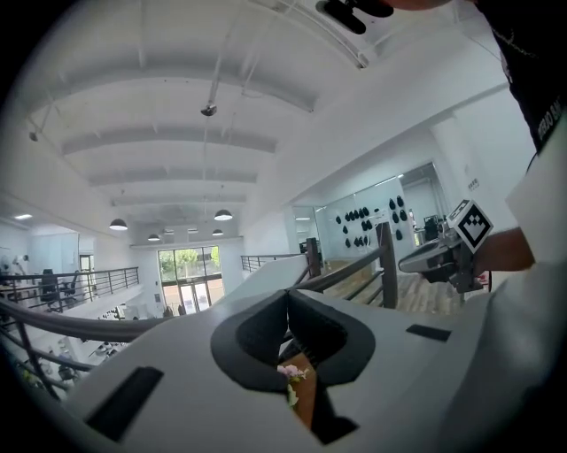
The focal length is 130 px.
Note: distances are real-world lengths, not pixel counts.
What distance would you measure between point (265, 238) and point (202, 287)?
472.9 cm

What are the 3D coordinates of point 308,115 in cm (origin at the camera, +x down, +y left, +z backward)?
(-204.1, -44.4, -204.6)

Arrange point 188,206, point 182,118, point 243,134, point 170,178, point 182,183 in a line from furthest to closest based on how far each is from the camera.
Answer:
point 188,206, point 182,183, point 170,178, point 243,134, point 182,118

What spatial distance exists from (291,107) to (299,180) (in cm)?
132.8

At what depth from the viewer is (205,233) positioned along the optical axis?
565.3 centimetres

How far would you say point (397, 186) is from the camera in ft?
8.14

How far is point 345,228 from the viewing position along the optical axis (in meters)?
3.74

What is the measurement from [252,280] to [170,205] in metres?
4.94

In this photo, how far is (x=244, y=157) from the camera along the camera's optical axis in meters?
3.31

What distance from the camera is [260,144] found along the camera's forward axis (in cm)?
295.8

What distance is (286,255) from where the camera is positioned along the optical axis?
353.3cm

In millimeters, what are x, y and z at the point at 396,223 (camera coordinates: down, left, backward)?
(-47, -2593, -2581)

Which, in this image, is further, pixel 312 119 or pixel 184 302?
pixel 184 302

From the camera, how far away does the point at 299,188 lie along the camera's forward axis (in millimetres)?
2567

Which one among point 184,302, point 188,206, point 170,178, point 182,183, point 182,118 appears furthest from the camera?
point 184,302

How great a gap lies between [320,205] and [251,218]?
259.6 centimetres

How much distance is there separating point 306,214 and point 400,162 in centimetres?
326.5

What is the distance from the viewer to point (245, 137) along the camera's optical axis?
2672mm

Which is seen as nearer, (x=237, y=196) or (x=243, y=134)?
(x=243, y=134)

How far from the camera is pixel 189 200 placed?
13.911ft

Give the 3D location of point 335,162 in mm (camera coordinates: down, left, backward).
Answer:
(-933, -745, -1798)

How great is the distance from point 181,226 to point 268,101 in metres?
5.68

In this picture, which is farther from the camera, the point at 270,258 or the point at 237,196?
the point at 237,196
